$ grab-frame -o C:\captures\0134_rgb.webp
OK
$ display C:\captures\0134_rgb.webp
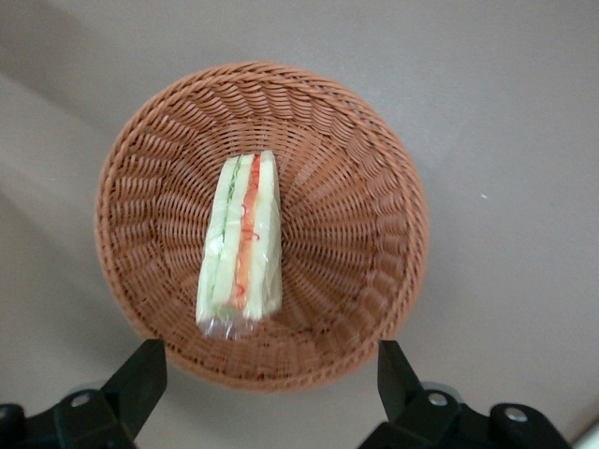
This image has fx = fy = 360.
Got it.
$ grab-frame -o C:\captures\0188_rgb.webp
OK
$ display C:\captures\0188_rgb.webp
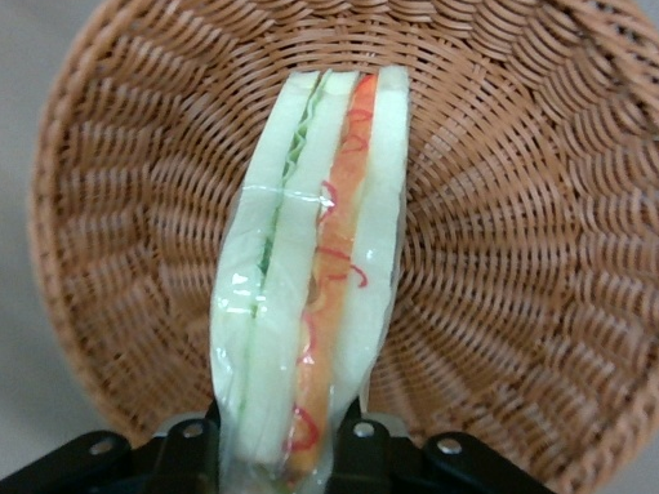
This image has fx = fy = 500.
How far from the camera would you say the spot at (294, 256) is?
5.7 in
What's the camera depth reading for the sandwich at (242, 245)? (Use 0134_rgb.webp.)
10.5 in
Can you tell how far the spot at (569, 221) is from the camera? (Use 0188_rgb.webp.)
9.1 in
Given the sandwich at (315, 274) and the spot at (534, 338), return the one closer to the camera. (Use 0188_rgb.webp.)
The sandwich at (315, 274)
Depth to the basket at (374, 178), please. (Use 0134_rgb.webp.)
12.6 in
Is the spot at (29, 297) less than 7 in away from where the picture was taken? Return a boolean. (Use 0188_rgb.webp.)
False
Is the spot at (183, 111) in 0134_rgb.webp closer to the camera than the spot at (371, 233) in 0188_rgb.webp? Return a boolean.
False
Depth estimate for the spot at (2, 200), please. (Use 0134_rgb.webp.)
15.3 in
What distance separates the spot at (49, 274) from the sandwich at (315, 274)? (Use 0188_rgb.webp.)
6.4 in
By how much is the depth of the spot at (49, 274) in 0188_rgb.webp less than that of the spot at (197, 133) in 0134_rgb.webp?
3.9 in
